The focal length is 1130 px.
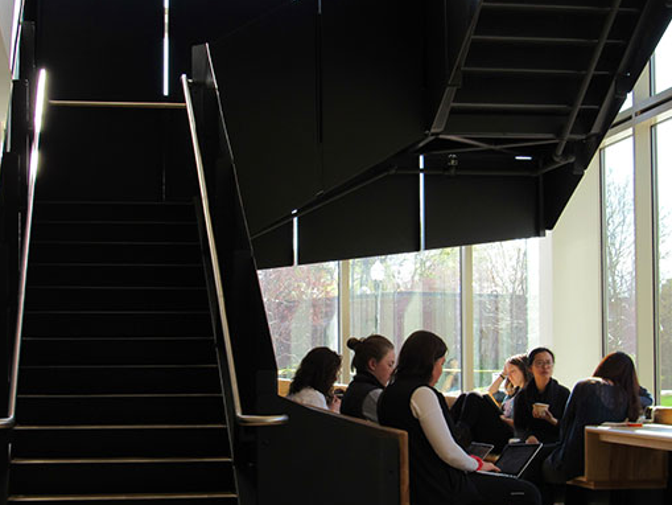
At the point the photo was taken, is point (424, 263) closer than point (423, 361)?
No

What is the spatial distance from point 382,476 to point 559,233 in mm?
8510

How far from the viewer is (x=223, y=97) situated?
8.98 m

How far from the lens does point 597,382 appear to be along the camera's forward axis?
7237 millimetres

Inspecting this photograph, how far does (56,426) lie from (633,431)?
11.0ft

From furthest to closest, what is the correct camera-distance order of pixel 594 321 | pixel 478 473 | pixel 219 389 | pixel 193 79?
1. pixel 594 321
2. pixel 193 79
3. pixel 219 389
4. pixel 478 473

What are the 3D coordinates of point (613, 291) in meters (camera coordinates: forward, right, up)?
(12.78, 3.18, -0.44)

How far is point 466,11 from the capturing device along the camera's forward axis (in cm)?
782

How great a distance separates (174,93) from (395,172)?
2521 mm

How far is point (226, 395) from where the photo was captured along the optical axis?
6.08 meters

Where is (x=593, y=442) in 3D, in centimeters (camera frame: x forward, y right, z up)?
(712, 165, -122)

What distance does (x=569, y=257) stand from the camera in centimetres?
1314

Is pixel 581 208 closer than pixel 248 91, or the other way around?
pixel 248 91

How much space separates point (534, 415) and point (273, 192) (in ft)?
8.84

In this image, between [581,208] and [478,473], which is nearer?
[478,473]

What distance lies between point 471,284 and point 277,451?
9148mm

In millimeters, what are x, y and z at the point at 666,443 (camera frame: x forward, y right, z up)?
(6066, 1812, -1047)

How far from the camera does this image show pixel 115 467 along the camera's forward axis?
5919 millimetres

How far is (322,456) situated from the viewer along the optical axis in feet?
16.8

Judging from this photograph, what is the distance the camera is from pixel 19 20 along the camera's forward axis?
9.42 m

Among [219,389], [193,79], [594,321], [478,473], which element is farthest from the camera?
[594,321]

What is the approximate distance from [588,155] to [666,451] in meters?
2.81

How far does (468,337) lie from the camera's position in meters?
13.9
